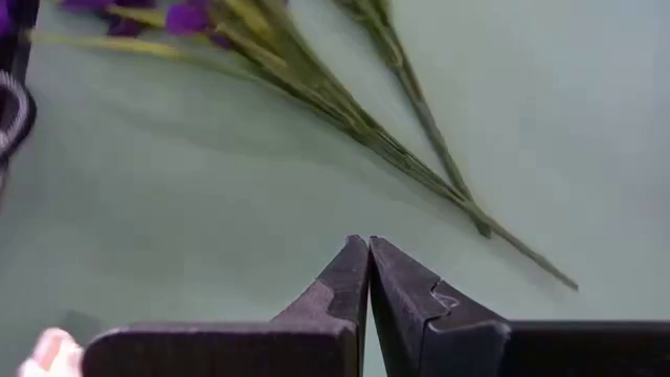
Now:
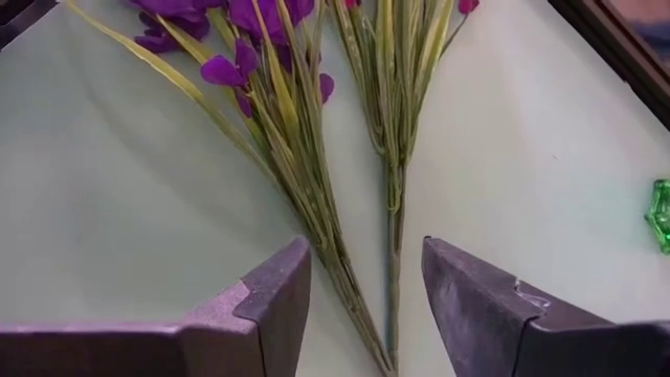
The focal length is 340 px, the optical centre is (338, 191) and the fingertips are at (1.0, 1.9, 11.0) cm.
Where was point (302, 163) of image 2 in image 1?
[297, 64]
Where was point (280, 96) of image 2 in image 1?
[246, 18]
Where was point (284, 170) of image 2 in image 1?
[283, 77]
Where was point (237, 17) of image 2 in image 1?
out of view
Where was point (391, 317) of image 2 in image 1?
[444, 159]
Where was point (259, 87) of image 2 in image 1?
[223, 18]
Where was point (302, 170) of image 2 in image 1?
[299, 70]
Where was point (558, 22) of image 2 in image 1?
out of view
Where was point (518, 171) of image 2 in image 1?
out of view
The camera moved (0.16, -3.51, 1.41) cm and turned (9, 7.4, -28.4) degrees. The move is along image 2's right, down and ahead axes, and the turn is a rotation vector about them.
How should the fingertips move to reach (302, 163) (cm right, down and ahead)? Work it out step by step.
In image 1: (297, 64)
Lens distortion: small
With the camera's turn undone = (297, 64) rotated by (-9, -7.4, 28.4) degrees = (307, 104)
Parallax in y = 104 - 163 = -59 px
Pixels from centre = 104 - 191 = -87 px
Depth = (focal length · move down - pixels from centre · move ahead) / parallax = (340 · (-3.51) - (-87) · 1.41) / (-59) = (-1193.4 - (-122.67)) / (-59) = -1070.73 / (-59) = 18.1 cm
Right of the camera = (x - centre x) · depth / focal length = (302 - 338) · 18.1 / 340 = -1.9 cm
Down from the camera = (y - centre y) · depth / focal length = (163 - 191) · 18.1 / 340 = -1.5 cm
From the fingertips = (right, down, depth) - fingertips = (-1.9, -1.5, 18.1) - (1.0, 1.9, 11.0) = (-2.9, -3.4, 7.1) cm
Would the fingertips close on that exact spot? no
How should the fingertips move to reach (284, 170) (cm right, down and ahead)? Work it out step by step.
In image 1: (283, 77)
Lens distortion: small
With the camera's turn undone = (283, 77) rotated by (-9, -7.4, 28.4) degrees = (289, 108)
Parallax in y = 108 - 170 = -62 px
Pixels from centre = 108 - 191 = -83 px
Depth = (focal length · move down - pixels from centre · move ahead) / parallax = (340 · (-3.51) - (-83) · 1.41) / (-62) = (-1193.4 - (-117.03)) / (-62) = -1076.37 / (-62) = 17.4 cm
Right of the camera = (x - centre x) · depth / focal length = (284 - 338) · 17.4 / 340 = -2.8 cm
Down from the camera = (y - centre y) · depth / focal length = (170 - 191) · 17.4 / 340 = -1.1 cm
From the fingertips = (right, down, depth) - fingertips = (-2.8, -1.1, 17.4) - (1.0, 1.9, 11.0) = (-3.8, -3.0, 6.4) cm
Would the fingertips close on that exact spot? no
